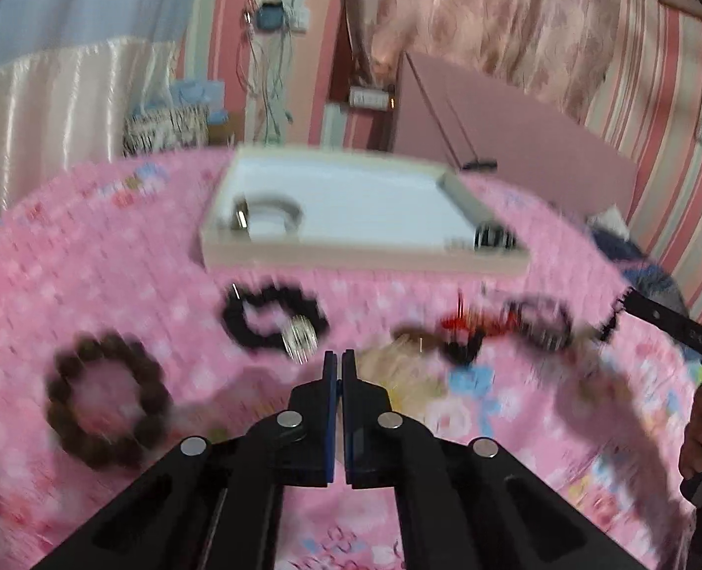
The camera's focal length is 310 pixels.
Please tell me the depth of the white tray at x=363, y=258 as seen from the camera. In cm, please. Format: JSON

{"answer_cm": 25.2}

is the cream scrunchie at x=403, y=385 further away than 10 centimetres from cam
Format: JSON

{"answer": true}

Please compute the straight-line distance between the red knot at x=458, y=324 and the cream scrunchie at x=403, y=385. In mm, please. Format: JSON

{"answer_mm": 75}

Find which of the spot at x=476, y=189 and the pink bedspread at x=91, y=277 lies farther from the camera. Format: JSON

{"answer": "spot at x=476, y=189"}

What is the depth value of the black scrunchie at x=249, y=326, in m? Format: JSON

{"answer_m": 0.197}

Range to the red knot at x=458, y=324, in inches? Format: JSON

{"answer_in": 9.0}

